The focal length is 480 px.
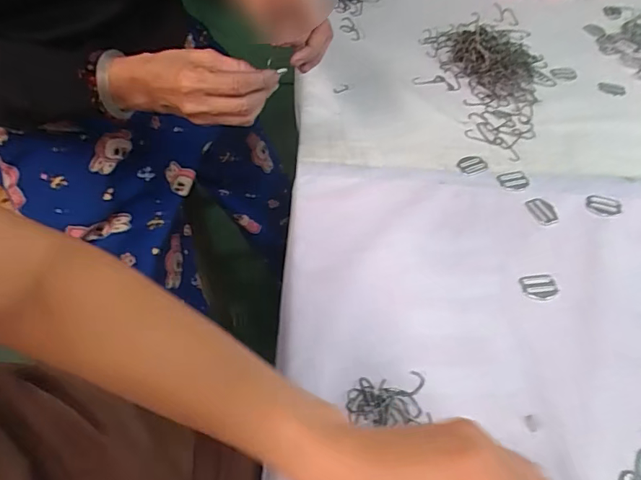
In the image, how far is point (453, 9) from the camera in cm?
69.3

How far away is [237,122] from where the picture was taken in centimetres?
44.7

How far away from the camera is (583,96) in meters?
0.607

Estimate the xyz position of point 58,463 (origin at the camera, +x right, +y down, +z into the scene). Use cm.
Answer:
(-18.8, 16.1, 34.8)

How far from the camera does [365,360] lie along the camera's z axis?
38.3cm

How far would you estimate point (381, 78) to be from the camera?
1.960 ft

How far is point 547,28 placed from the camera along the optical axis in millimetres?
693

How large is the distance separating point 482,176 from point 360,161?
13.0cm

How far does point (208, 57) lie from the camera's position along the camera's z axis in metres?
0.439

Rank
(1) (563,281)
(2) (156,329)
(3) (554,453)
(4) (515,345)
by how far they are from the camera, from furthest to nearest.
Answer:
(1) (563,281) > (4) (515,345) > (3) (554,453) > (2) (156,329)

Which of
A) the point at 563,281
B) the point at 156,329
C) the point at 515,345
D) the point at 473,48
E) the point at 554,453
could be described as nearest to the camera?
the point at 156,329

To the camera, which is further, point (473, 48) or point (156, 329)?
point (473, 48)

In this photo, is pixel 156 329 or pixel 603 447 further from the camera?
pixel 603 447

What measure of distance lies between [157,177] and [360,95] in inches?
10.93

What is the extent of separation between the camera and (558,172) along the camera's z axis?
0.512m

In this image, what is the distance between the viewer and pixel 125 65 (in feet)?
1.481

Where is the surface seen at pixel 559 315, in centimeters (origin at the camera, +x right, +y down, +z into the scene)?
(20.6, 6.5, 41.8)

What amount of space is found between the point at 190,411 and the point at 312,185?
0.277 m

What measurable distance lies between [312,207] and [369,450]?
0.895ft

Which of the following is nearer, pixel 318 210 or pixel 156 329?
pixel 156 329

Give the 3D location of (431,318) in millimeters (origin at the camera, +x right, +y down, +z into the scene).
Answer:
(94, 67, 408)

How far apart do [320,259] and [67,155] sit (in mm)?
325

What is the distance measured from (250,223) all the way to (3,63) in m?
0.418
